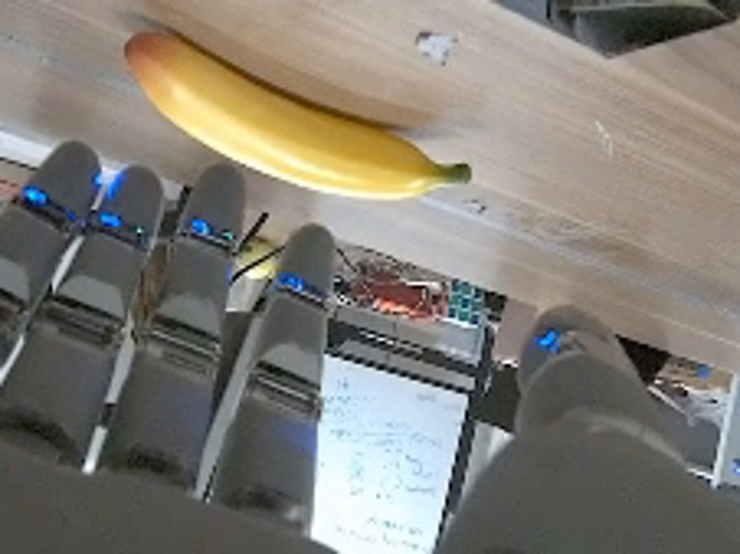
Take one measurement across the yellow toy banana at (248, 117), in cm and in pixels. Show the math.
True size: about 16.7 cm
Opposite edges: (129, 64), (419, 193)
Apparent size = sqrt((419 - 129)^2 + (193 - 64)^2) = 317 px
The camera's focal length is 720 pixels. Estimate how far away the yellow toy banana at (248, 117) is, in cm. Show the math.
Distance from the camera = focal length * true size / apparent size = 720 * 16.7 / 317 = 37.9 cm
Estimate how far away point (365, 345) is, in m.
2.54
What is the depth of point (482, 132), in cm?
37.7
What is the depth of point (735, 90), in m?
0.27
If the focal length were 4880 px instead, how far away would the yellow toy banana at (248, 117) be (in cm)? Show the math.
Distance from the camera = focal length * true size / apparent size = 4880 * 16.7 / 317 = 257.1 cm
